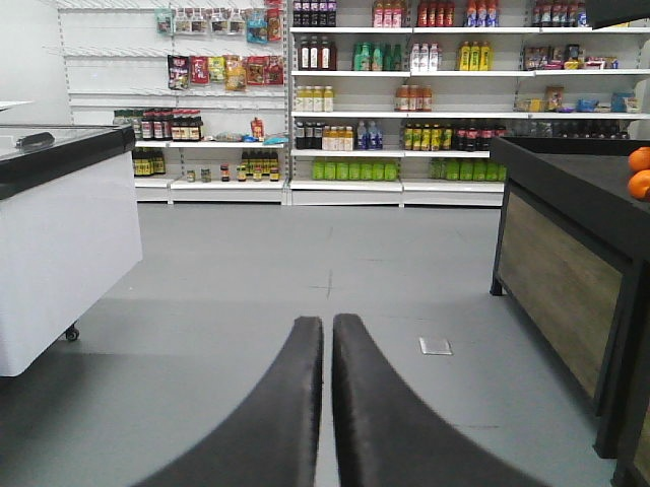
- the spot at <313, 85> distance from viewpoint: 4.03 metres
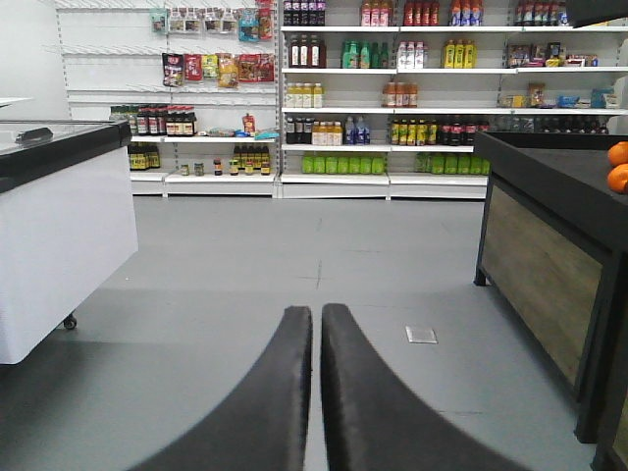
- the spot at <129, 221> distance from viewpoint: 1.84 metres
